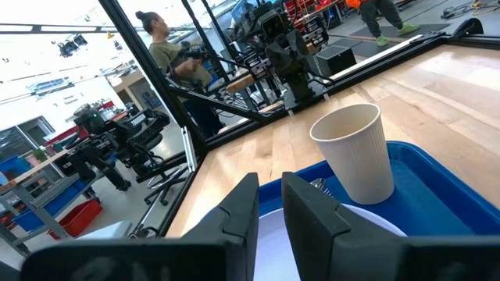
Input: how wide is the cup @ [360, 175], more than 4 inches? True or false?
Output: false
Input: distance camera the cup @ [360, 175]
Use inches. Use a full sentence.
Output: The cup @ [360, 175] is at a depth of 11.3 inches.
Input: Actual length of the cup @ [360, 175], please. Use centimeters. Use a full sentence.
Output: Along its longest axis, the cup @ [360, 175] measures 11.9 centimeters.
